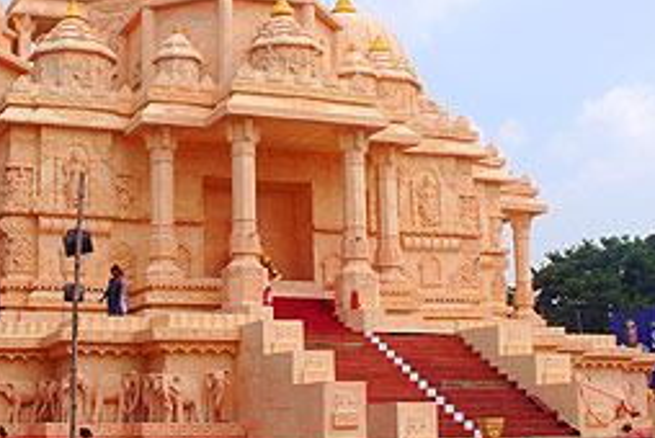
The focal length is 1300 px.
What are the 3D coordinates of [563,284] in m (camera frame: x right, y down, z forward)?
(11.70, 3.23, 66.38)

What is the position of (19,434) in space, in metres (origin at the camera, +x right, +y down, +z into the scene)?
(-5.11, 3.57, 21.48)

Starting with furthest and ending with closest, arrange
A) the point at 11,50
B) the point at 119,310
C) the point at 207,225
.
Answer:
1. the point at 11,50
2. the point at 207,225
3. the point at 119,310

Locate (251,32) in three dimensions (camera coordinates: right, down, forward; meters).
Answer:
(-1.82, -4.49, 31.02)

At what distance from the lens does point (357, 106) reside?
27.4 m

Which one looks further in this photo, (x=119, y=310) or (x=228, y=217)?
(x=228, y=217)

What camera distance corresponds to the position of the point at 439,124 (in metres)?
32.7

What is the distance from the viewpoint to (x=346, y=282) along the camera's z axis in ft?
87.5

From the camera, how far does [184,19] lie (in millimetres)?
31236

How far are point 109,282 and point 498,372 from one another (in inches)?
304

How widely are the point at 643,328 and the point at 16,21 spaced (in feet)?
74.6

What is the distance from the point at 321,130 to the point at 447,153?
5.91 metres

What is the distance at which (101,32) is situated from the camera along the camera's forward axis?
36.1 metres

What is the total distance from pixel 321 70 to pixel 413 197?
4838mm

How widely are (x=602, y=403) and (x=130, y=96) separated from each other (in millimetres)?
11696

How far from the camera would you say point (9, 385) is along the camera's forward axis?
22769 mm

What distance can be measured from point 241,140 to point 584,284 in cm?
4176

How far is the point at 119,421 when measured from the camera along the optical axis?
22216 mm

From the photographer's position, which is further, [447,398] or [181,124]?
[181,124]

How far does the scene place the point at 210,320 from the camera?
22626mm

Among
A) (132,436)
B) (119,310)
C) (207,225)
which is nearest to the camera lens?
(132,436)

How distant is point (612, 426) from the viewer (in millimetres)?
23355

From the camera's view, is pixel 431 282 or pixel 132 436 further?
pixel 431 282
